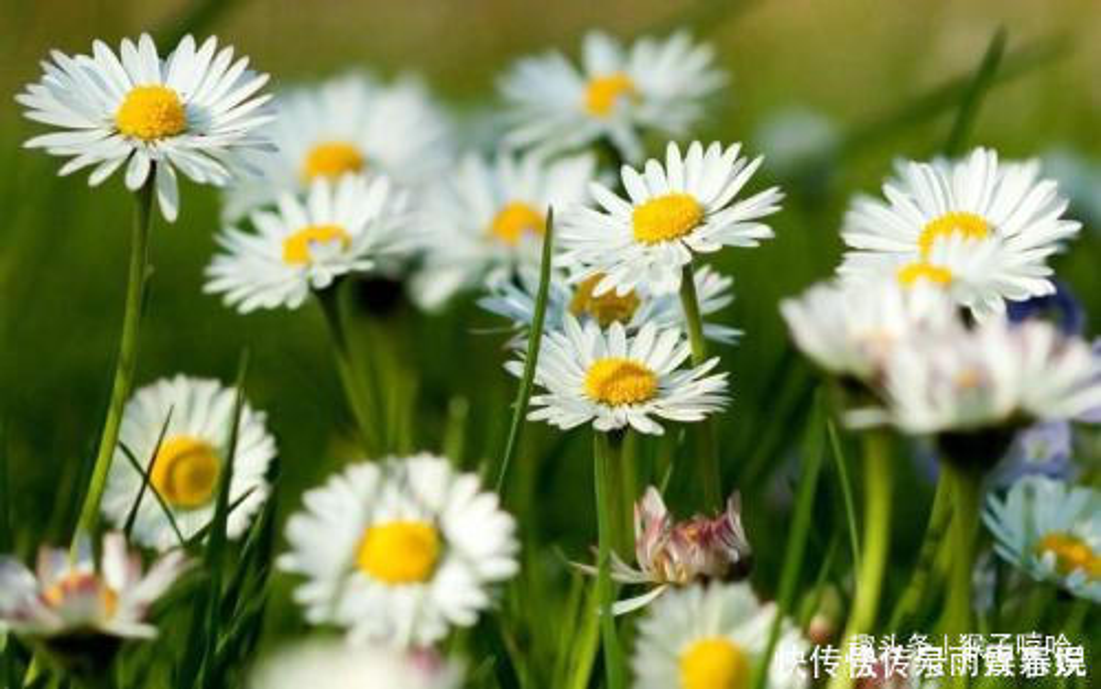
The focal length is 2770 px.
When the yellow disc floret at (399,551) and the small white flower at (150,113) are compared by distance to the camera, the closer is the yellow disc floret.
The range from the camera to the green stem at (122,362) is 27 centimetres.
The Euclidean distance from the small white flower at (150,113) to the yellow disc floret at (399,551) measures 6 centimetres.
